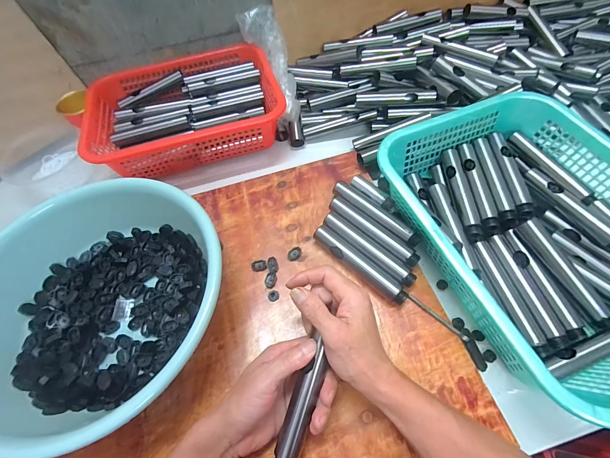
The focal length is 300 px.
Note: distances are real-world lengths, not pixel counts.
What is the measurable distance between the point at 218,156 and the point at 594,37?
80.9cm

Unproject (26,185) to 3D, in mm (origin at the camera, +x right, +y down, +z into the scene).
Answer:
(-531, -83, 568)

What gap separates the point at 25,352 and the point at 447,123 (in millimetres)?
644

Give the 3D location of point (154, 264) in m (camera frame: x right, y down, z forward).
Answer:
(-0.220, 0.053, 0.436)

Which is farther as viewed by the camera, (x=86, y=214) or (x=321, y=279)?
(x=86, y=214)

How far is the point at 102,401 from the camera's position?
13.26 inches

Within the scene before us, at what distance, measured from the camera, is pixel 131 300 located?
41.1 centimetres

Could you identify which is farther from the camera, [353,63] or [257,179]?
[353,63]

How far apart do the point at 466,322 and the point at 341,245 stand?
19.0 cm

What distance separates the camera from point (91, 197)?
410 mm

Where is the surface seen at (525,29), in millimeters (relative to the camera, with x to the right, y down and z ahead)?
(470, -425, 637)

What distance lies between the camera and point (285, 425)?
304 millimetres

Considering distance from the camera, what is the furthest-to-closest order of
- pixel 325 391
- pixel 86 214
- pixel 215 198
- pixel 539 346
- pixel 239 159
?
pixel 239 159 → pixel 215 198 → pixel 86 214 → pixel 539 346 → pixel 325 391

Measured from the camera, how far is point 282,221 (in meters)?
0.47

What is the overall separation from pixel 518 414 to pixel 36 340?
59.0 centimetres

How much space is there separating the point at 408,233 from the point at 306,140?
0.27 metres

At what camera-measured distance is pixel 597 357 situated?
0.34 m

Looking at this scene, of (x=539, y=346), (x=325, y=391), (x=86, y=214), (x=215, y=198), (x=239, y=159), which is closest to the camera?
(x=325, y=391)

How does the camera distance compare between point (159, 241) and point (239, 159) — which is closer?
point (159, 241)

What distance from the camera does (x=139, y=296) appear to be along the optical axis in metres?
0.41

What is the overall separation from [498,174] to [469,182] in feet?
0.16

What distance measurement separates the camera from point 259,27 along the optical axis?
1.870 feet

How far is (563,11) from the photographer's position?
0.65 metres
